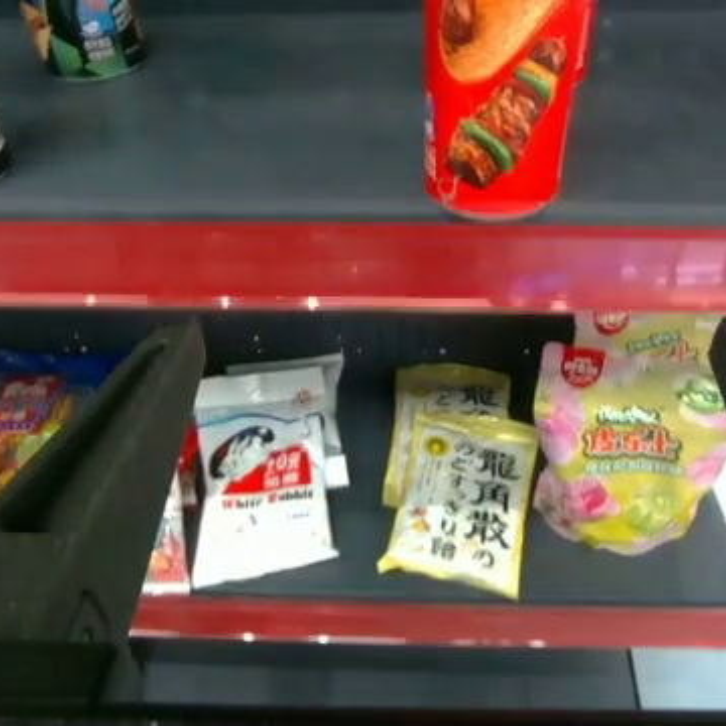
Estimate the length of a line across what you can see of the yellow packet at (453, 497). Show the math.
True size ≈ 11.8 cm
Edges: (405, 488), (526, 512)
Size in pixels = √((526 − 405)² + (512 − 488)²) = 123 px
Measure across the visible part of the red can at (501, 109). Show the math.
True size ≈ 5.8 cm
Edges: (428, 109), (569, 109)
Size in pixels = 569 − 428 = 141 px
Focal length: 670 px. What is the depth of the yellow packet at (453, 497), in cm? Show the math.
Distance from the camera = focal length × true size / size in pixels = 670 × 11.8 / 123 = 64.3 cm
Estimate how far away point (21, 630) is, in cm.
6.5
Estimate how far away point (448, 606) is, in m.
0.60
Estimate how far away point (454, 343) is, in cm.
76.1
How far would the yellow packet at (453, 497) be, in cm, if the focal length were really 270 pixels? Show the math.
Distance from the camera = focal length × true size / size in pixels = 270 × 11.8 / 123 = 25.9 cm
